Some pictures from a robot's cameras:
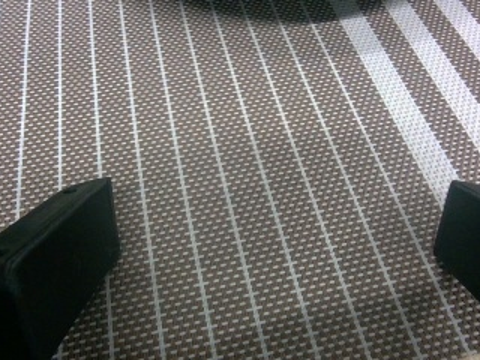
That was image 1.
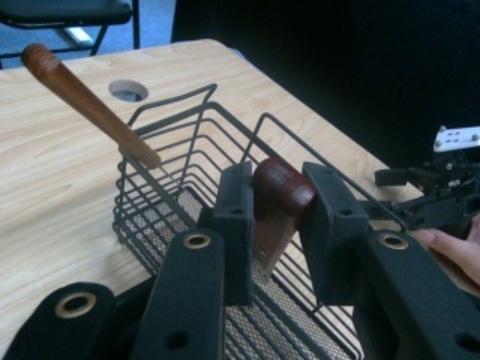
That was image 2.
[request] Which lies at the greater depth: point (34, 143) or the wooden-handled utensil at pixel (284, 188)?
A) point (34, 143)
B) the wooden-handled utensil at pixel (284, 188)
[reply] A)
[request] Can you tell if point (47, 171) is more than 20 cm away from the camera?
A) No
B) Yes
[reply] B)
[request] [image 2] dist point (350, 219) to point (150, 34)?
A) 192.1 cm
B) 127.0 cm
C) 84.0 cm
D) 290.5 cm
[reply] A)
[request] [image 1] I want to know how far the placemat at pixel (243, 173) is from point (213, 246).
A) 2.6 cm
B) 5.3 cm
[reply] A)
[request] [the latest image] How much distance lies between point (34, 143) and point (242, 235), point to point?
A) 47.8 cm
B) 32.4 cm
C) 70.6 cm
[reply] B)
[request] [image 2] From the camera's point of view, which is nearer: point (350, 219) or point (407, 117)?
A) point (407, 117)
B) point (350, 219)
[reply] B)
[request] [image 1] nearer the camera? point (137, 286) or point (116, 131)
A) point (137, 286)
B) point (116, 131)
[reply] A)
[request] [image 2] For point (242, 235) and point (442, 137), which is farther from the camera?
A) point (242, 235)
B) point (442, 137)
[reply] B)
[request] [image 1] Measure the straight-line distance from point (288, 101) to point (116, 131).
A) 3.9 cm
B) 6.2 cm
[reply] B)
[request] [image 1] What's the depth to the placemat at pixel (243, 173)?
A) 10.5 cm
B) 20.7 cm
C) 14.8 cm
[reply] A)
